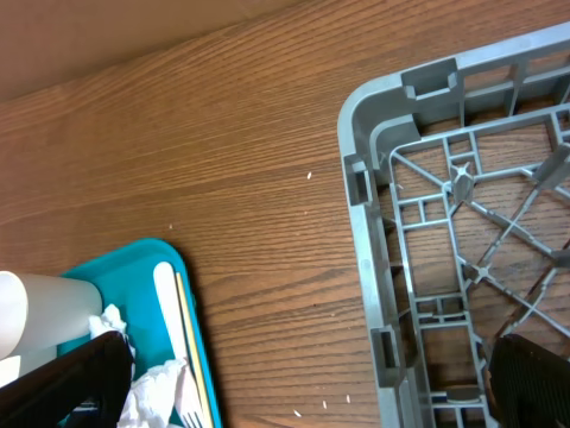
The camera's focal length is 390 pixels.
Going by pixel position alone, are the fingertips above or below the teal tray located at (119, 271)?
below
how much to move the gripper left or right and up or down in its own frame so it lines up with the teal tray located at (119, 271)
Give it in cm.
20.0cm to the left; 15.0cm down
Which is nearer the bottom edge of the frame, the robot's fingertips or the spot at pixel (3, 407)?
the spot at pixel (3, 407)
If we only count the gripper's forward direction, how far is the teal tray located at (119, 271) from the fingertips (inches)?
approximately 10.4in
